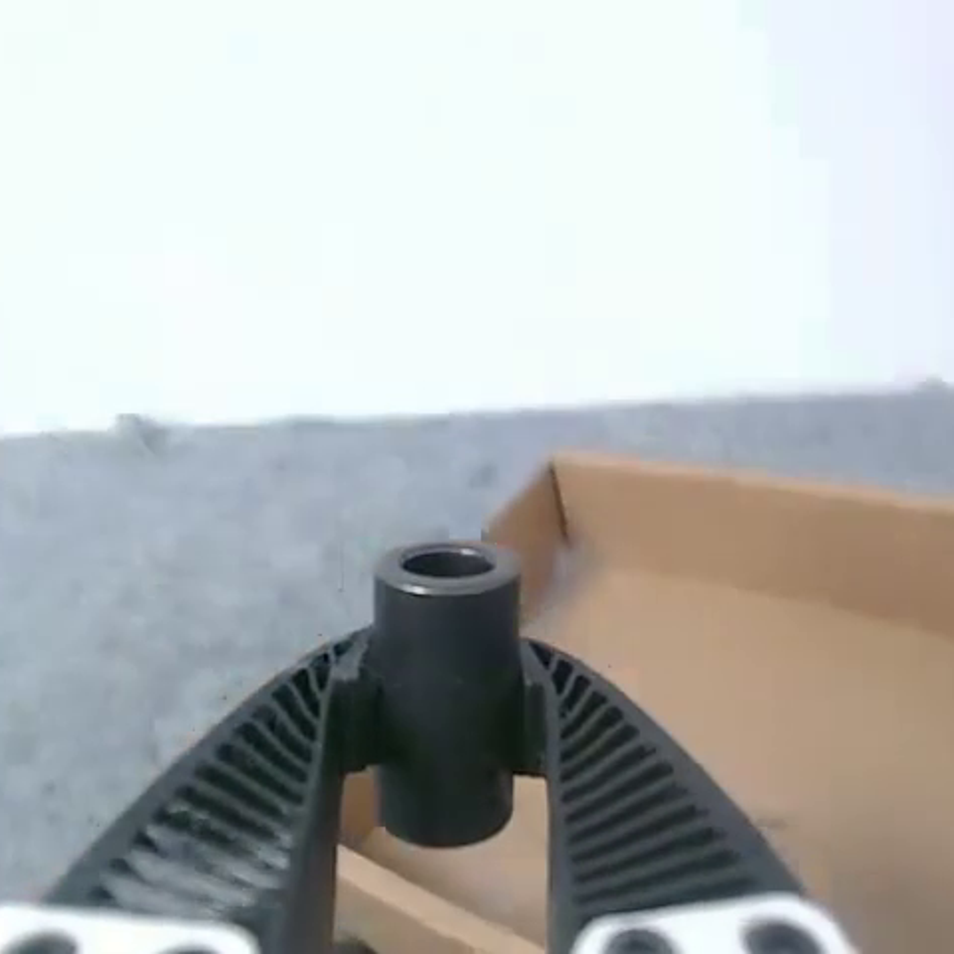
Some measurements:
Tell me how wide the black sleeve is. -> Approximately 1.8 centimetres.
From end to end, how long is the black sleeve? -> Approximately 4.1 centimetres.
Of the two, the cardboard box and the black sleeve, which is closest to the camera? -> The black sleeve.
